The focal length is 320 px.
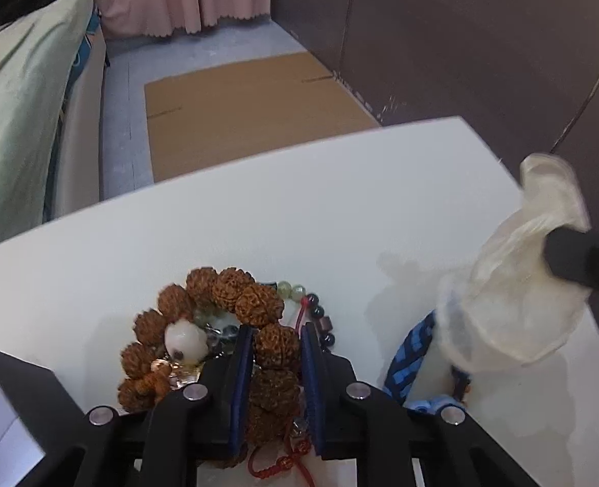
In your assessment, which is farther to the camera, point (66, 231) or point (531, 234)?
point (66, 231)

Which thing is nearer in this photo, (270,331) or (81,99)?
(270,331)

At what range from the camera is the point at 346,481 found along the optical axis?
4.74 inches

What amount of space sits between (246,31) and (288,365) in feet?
5.241

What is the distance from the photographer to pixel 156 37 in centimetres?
117.8

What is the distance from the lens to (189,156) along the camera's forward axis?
819mm

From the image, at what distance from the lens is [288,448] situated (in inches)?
4.97

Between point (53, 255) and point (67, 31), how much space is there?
0.751 metres

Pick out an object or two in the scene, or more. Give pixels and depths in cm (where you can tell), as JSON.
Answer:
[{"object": "cream pouch", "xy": [523, 280], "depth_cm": 9.4}, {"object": "white table", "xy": [328, 218], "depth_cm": 19.4}, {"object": "brown bead bracelet", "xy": [226, 341]}]

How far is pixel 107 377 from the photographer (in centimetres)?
13.3

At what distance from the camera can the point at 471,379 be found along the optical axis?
5.83 inches

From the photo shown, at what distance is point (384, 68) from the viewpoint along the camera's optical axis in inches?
31.89

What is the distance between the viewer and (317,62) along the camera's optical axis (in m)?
1.126

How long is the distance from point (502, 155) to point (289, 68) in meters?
0.856

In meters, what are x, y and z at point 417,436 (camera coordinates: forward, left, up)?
(0.065, -0.031, -0.048)

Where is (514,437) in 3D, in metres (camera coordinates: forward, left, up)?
(0.128, -0.132, -0.114)

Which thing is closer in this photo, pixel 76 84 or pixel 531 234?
pixel 531 234

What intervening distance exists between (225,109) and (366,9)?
0.556 m
